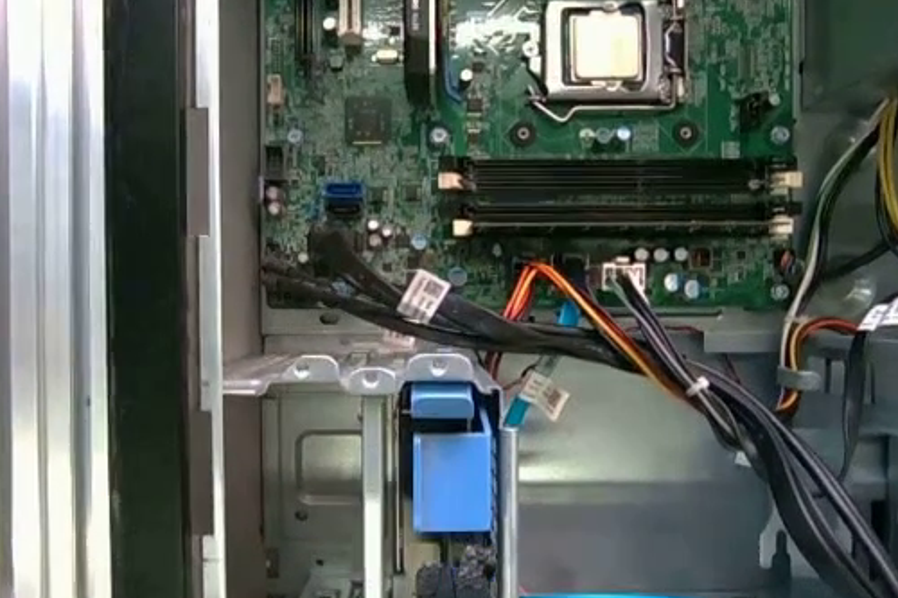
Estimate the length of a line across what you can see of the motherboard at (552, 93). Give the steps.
True size ~ 24.2 cm
Endpoints: (264, 93), (792, 93)
Size in pixels = 792 - 264 = 528 px
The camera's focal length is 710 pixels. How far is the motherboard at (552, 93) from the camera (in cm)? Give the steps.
Depth = focal length * true size / size in pixels = 710 * 24.2 / 528 = 32.5 cm
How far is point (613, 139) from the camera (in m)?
0.32
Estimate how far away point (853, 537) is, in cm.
23.5
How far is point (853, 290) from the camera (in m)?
0.33
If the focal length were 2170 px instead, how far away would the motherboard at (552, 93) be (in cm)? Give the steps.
Depth = focal length * true size / size in pixels = 2170 * 24.2 / 528 = 99.5 cm
